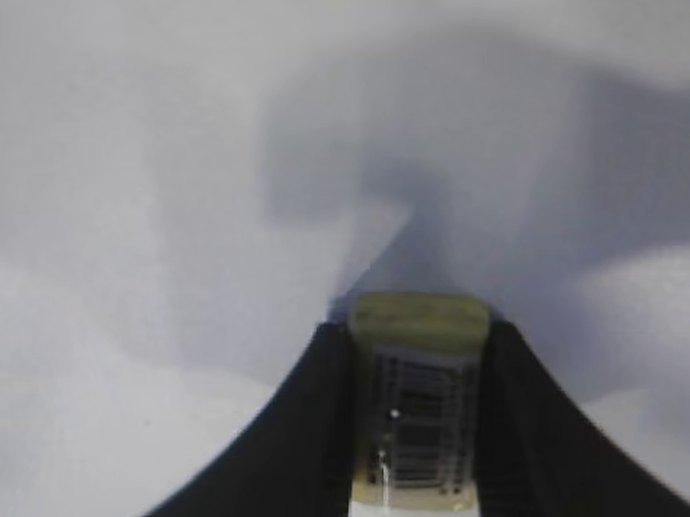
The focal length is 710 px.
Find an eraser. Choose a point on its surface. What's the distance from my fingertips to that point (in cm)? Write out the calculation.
Where the fingertips would meet: pixel (412, 344), depth ≈ 12.1 cm
Eraser: pixel (416, 413), depth ≈ 10.8 cm
Forward = object depth - fingertip depth = 10.8 - 12.1 = -1.3 cm
Right of the fingertips ≈ 0.1 cm
Down from the fingertips ≈ 0.8 cm
Straight-line distance = √(forward² + right² + down²) = √((-1.3)² + 0.1² + 0.8²) = 1.5 cm
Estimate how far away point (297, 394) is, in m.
0.093
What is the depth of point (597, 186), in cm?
10.5
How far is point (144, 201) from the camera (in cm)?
11.3
